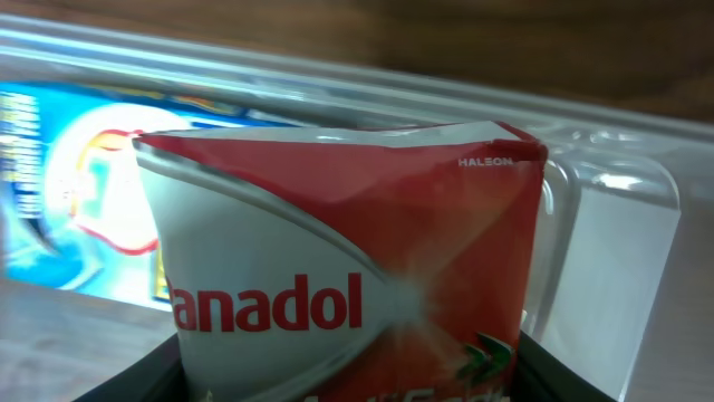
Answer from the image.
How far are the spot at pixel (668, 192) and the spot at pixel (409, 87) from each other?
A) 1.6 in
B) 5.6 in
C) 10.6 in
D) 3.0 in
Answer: B
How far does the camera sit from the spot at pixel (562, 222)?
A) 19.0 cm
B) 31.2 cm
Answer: A
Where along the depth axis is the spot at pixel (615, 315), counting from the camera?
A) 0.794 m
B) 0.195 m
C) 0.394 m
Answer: B
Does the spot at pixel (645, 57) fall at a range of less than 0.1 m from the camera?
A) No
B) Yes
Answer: A
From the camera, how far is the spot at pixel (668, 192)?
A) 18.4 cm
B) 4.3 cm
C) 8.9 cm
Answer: A
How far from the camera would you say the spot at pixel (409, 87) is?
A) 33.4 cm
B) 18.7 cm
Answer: B
